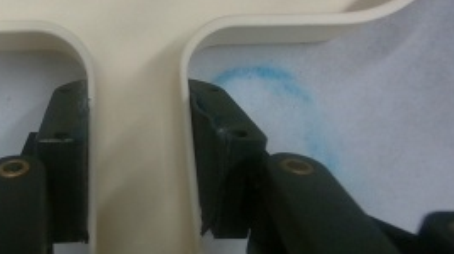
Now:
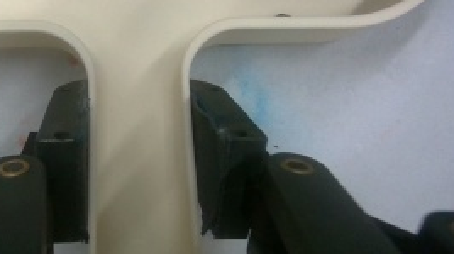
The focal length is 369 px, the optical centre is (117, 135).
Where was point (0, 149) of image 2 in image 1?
hidden
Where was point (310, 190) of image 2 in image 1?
on the gripper
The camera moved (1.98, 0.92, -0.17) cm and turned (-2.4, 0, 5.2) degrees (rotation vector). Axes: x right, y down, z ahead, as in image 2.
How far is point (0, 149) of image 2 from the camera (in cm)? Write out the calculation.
In image 1: hidden, so can't triangulate
Estimated depth ≈ 11.1 cm
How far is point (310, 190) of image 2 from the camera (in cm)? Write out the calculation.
In image 1: it moves with the camera, so can't triangulate
Estimated depth ≈ 6.1 cm
